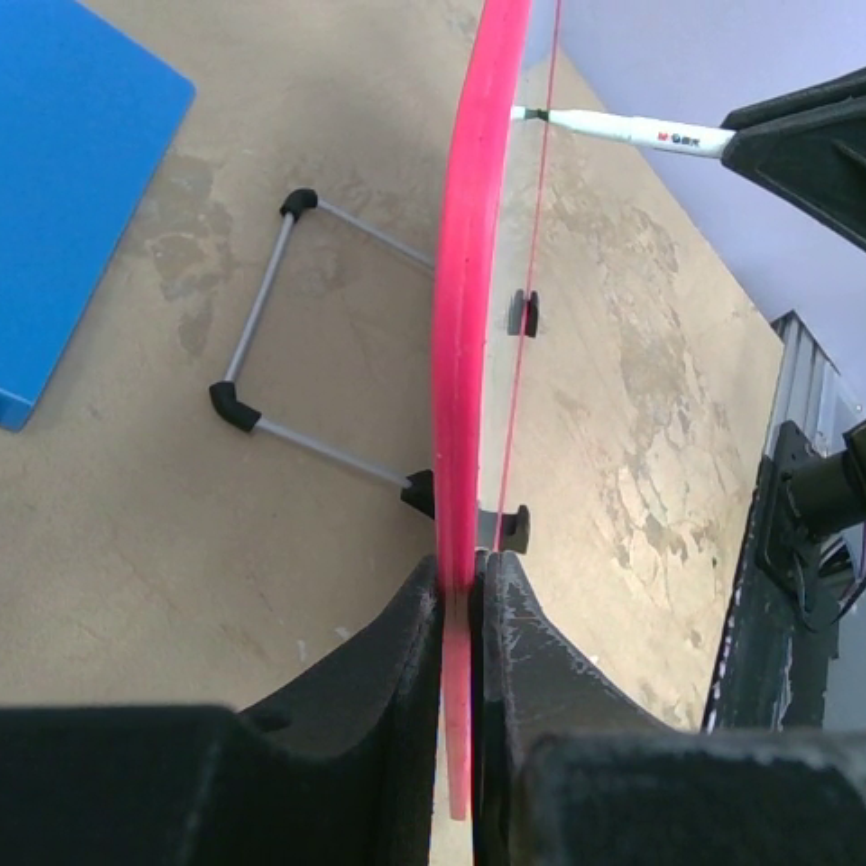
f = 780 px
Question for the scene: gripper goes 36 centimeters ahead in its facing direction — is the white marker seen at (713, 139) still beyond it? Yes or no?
no
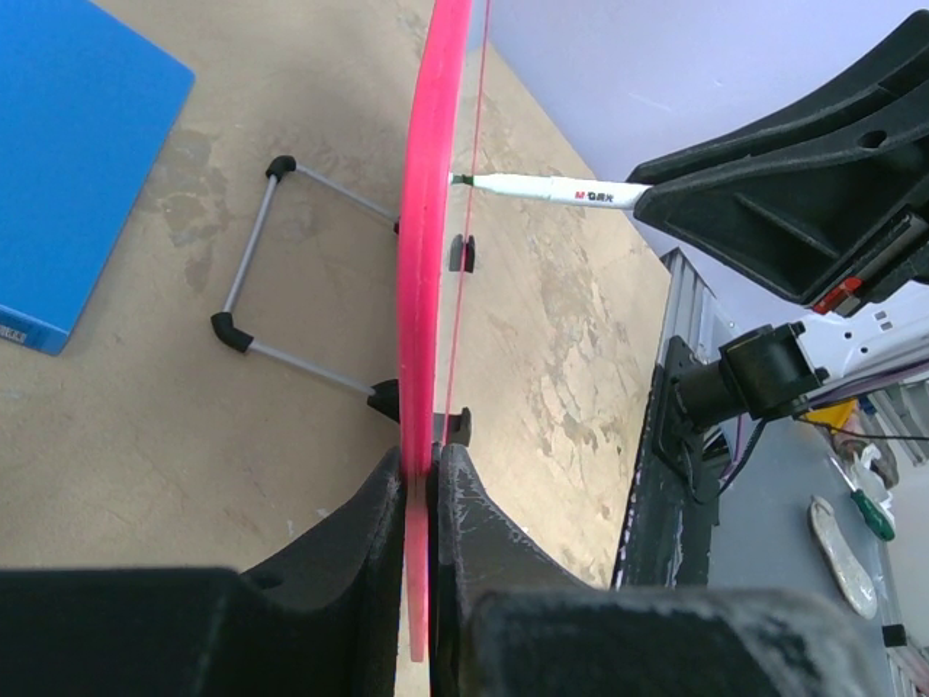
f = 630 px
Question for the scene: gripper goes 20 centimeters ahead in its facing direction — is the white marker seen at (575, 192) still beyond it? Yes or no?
no
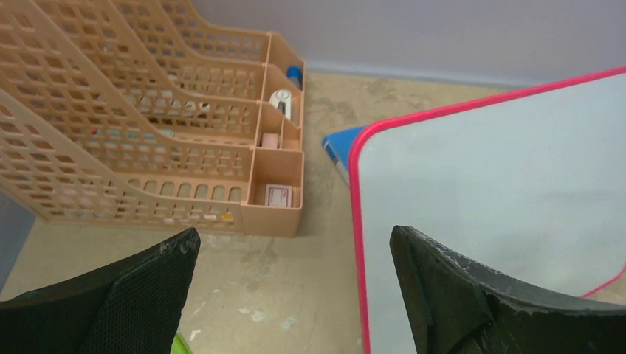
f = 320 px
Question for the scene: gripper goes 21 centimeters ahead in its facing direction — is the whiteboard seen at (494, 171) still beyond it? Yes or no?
no
